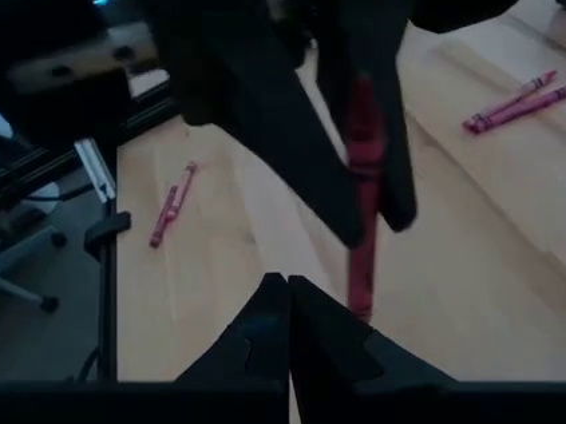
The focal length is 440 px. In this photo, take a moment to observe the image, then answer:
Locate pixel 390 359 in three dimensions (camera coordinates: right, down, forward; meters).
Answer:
(0.016, 0.022, 0.066)

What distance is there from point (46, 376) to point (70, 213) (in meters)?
0.88

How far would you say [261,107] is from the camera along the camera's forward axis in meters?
0.11

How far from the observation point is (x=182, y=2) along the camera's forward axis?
4.33 inches

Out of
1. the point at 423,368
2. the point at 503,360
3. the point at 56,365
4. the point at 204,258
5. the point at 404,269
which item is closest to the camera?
the point at 423,368

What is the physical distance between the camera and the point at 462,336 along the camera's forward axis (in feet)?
0.95

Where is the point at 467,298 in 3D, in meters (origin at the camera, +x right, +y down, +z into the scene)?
(0.123, 0.058, 0.302)

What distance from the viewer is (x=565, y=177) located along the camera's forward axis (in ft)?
1.10

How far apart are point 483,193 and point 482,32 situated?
0.22 metres

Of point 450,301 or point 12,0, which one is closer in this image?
point 12,0

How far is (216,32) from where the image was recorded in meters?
0.11

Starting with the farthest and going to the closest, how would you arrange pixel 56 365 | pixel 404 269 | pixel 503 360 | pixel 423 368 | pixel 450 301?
pixel 56 365
pixel 404 269
pixel 450 301
pixel 503 360
pixel 423 368

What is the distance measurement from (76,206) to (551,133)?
2149 millimetres

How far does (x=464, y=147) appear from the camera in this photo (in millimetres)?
386

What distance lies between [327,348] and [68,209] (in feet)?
7.61

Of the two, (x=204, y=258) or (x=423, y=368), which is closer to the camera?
(x=423, y=368)

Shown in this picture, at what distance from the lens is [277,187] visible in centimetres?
43.5

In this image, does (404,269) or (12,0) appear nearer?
(12,0)

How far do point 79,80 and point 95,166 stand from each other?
419 mm

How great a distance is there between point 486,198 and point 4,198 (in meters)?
0.64

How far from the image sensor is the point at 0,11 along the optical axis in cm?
10.6

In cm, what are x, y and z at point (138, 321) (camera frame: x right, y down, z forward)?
(-13.3, 10.0, 38.8)

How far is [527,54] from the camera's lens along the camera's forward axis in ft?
1.42
